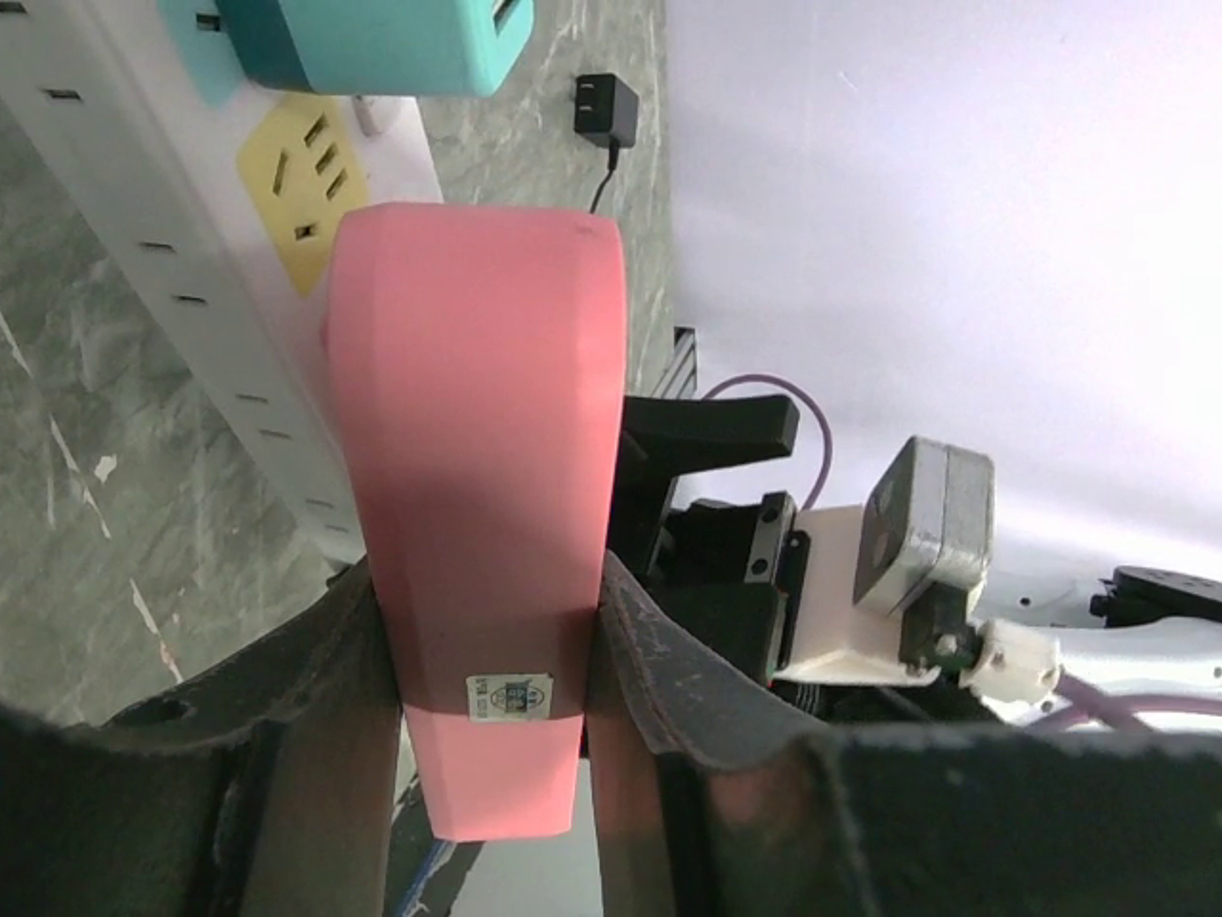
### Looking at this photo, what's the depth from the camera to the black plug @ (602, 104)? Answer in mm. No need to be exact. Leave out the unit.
507

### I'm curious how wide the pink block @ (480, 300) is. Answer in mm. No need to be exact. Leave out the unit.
29

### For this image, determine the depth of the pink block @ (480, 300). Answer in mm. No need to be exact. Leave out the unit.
82

